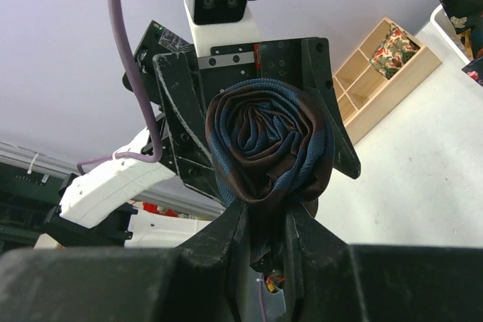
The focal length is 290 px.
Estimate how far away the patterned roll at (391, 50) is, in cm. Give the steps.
Physical span: about 5.7 cm
Edges: (381, 42), (405, 62)
Span in the image = sqrt((405 - 381)^2 + (62 - 42)^2) = 31 px
Distance = focal length * physical span / span in the image = 290 * 5.7 / 31 = 53.3 cm
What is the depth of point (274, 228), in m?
0.132
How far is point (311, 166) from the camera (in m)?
0.135
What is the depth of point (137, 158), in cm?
35.5
